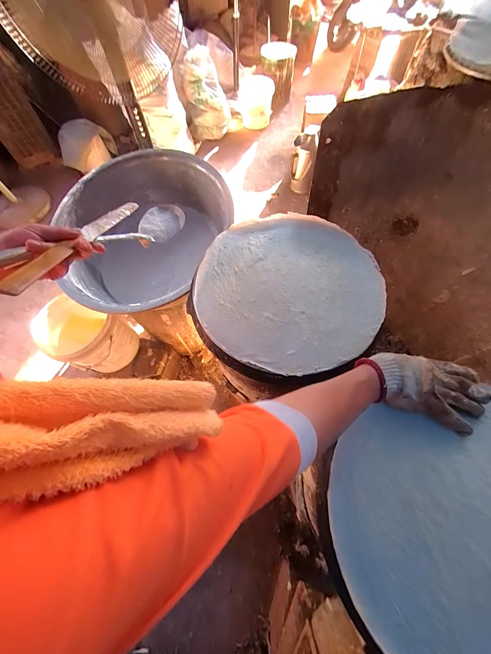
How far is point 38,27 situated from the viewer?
748 millimetres

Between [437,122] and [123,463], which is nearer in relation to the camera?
[123,463]

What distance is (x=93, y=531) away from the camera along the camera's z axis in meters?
0.115

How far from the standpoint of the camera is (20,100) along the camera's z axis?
69.42 inches

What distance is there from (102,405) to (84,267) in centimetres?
85.6

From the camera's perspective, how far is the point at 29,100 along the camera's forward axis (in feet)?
5.938

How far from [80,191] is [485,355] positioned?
1.422 metres

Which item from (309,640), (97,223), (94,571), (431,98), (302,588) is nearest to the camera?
(94,571)

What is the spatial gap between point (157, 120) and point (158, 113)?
0.153ft

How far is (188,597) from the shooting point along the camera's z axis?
87.0 centimetres

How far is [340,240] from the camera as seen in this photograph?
1.677ft

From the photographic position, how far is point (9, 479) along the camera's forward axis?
105 millimetres

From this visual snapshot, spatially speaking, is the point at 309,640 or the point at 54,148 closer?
the point at 309,640

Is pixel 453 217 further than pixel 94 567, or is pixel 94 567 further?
pixel 453 217

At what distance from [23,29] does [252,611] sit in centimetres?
200.7

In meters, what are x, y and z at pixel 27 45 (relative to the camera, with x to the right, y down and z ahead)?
(-0.618, -0.801, 0.723)

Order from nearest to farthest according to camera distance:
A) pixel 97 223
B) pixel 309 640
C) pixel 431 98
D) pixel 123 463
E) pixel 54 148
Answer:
pixel 123 463, pixel 97 223, pixel 431 98, pixel 309 640, pixel 54 148

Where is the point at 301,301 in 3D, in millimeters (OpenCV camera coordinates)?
(105, -48, 480)

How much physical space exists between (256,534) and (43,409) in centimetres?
119.5

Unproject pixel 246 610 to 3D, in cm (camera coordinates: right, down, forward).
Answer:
(0.5, 101.4, 91.0)

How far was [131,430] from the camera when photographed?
0.465ft

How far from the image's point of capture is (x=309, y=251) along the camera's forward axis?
0.519 m

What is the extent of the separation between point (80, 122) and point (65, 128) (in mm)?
111
